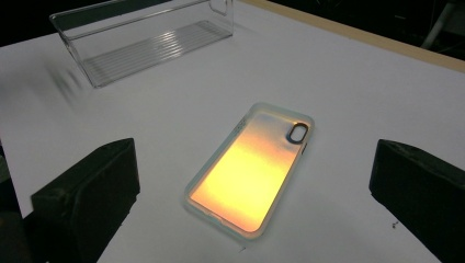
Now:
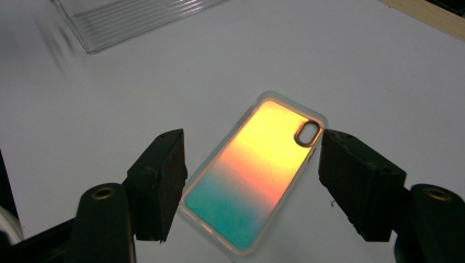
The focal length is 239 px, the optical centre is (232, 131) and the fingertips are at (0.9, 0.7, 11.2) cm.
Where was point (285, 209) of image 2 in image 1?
[287, 195]
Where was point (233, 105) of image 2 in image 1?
[228, 117]
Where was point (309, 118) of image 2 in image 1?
[298, 121]
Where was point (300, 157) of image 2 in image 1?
[293, 152]
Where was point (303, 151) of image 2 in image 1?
[295, 147]
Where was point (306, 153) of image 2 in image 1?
[298, 148]
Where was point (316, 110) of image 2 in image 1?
[303, 113]
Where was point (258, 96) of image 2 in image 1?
[250, 108]
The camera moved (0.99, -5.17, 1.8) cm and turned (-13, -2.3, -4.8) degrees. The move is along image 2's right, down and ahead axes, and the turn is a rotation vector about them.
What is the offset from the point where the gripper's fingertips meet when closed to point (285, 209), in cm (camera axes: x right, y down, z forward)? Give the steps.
Same point in image 1: (287, 195)
Lens distortion: small
With the camera's turn undone = (287, 195) rotated by (13, 2.3, 4.8) degrees = (292, 144)
Disparity in y = 144 - 209 = -65 px
Pixels from centre = 144 - 131 = 13 px
Depth = (focal length · move down - pixels from centre · move ahead) / disparity = (239 · (-5.17) - 13 · 1.8) / (-65) = (-1235.63 - 23.4) / (-65) = -1259.03 / (-65) = 19.4 cm
Right of the camera = (x - centre x) · depth / focal length = (285 - 232) · 19.4 / 239 = 4.3 cm
Down from the camera = (y - centre y) · depth / focal length = (209 - 131) · 19.4 / 239 = 6.3 cm
Offset = (right, down, depth) - fingertips = (4.3, 6.3, 19.4) - (0.9, 0.7, 11.2) = (3.4, 5.6, 8.2) cm
Would closing now pinch that exact spot? no
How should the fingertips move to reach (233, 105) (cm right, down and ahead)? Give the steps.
Same point in image 1: (228, 117)
Lens distortion: small
With the camera's turn undone = (228, 117) rotated by (13, 2.3, 4.8) degrees = (241, 61)
Disparity in y = 61 - 105 = -44 px
Pixels from centre = 61 - 131 = -70 px
Depth = (focal length · move down - pixels from centre · move ahead) / disparity = (239 · (-5.17) - (-70) · 1.8) / (-44) = (-1235.63 - (-126)) / (-44) = -1109.63 / (-44) = 25.2 cm
Right of the camera = (x - centre x) · depth / focal length = (233 - 232) · 25.2 / 239 = 0.1 cm
Down from the camera = (y - centre y) · depth / focal length = (105 - 131) · 25.2 / 239 = -2.7 cm
Offset = (right, down, depth) - fingertips = (0.1, -2.7, 25.2) - (0.9, 0.7, 11.2) = (-0.8, -3.4, 14.0) cm
Would closing now pinch that exact spot? no
